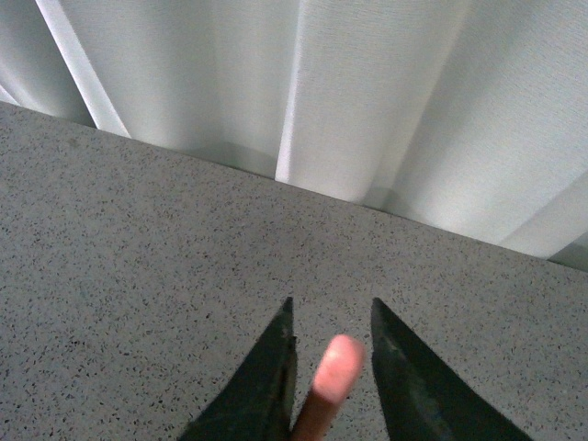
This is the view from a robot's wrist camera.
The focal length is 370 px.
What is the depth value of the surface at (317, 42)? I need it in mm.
224

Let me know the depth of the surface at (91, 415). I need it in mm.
245

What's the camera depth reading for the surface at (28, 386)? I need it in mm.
252

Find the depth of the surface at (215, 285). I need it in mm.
301

